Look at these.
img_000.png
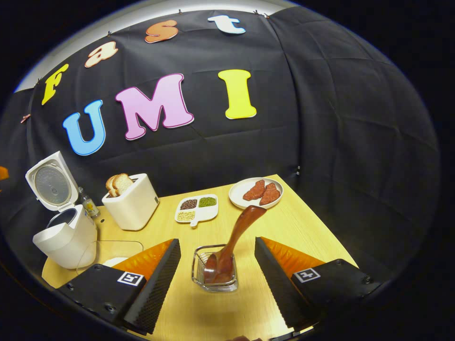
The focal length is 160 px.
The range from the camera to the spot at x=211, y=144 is 73.0 centimetres.
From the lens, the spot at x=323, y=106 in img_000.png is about 59.9 centimetres away.
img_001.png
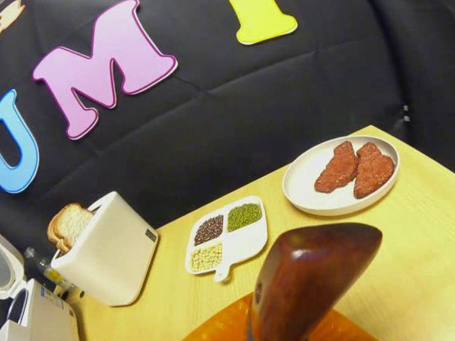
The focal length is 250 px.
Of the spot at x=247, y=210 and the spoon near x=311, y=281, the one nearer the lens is the spoon near x=311, y=281.
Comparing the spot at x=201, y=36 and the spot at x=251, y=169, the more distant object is the spot at x=251, y=169.
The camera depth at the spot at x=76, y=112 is 54.8 centimetres.
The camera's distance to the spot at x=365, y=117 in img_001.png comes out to 61.8 centimetres.
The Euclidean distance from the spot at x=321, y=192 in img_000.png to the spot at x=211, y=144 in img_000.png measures 69.2 centimetres.
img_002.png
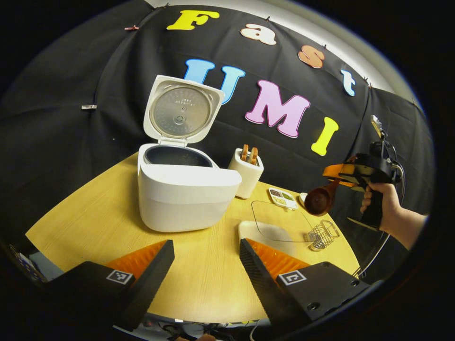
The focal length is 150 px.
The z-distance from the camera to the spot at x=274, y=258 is 10.2 centimetres.
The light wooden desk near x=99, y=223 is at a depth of 24.7 centimetres.
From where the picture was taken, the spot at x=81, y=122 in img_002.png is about 48.6 centimetres away.
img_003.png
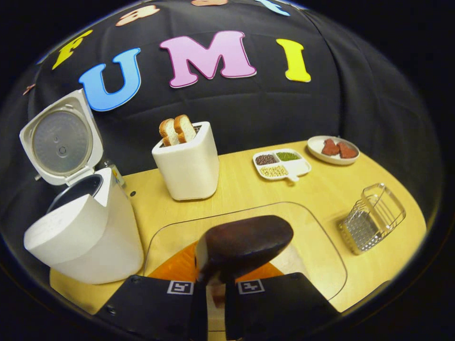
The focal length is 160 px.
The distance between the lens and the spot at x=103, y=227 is 13.8 centimetres.
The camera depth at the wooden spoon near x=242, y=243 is 5.4 centimetres.
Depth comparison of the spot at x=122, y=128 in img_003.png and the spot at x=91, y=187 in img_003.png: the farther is the spot at x=122, y=128 in img_003.png.
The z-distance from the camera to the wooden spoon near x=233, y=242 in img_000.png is 22.3 centimetres.
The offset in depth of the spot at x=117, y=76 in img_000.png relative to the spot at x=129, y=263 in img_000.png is 39.3 centimetres.
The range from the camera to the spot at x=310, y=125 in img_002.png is 78.3 centimetres.
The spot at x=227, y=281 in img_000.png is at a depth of 18.4 centimetres.
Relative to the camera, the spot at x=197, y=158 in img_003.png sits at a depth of 31.0 centimetres.
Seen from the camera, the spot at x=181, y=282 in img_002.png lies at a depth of 21.2 centimetres.
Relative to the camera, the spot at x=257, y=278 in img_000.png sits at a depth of 24.1 centimetres.
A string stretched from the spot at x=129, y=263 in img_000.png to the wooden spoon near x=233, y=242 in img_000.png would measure 17.9 centimetres.
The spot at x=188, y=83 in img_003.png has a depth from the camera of 48.9 centimetres.
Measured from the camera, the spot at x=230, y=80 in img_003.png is 51.5 centimetres away.
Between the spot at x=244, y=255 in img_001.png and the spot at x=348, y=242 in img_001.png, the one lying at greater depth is the spot at x=244, y=255 in img_001.png.
